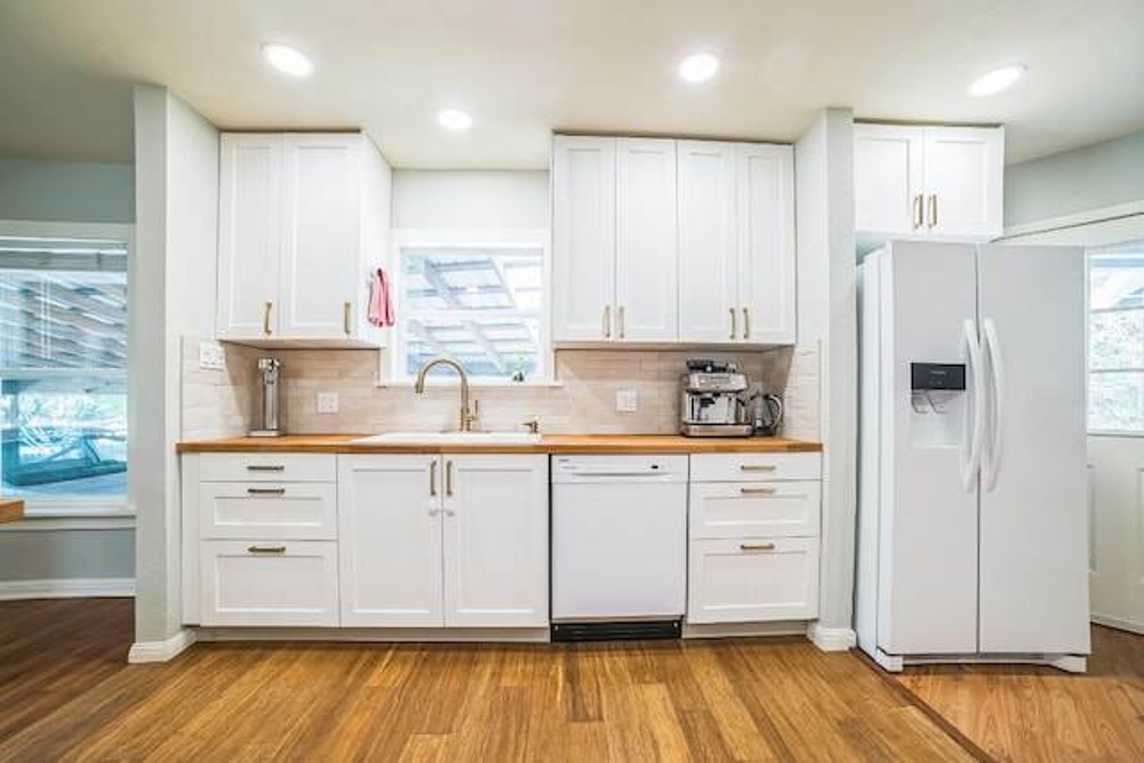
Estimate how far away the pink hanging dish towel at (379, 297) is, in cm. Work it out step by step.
Endpoints: (373, 268), (383, 328)
Real span ≈ 31.7 cm
Span in the image = √((383 − 373)² + (328 − 268)²) = 61 px
Focal length ≈ 530 px
Distance = focal length × real span / span in the image = 530 × 31.7 / 61 = 275.4 cm
